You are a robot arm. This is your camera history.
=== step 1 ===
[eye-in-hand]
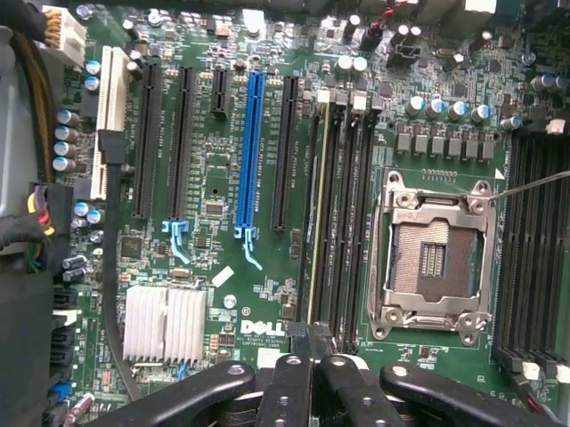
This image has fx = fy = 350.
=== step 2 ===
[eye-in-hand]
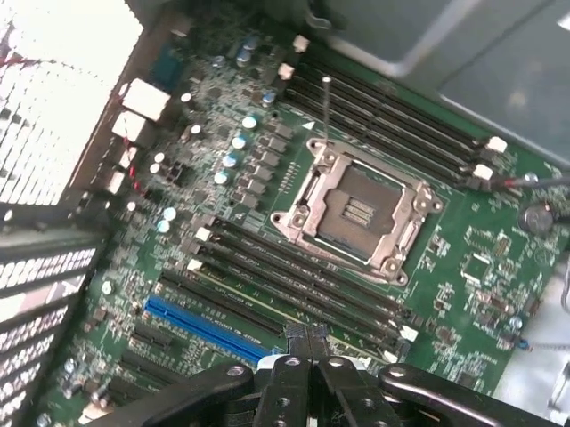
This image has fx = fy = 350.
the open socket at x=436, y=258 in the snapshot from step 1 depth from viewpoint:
21.4 cm
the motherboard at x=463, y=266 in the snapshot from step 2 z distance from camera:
24.2 cm
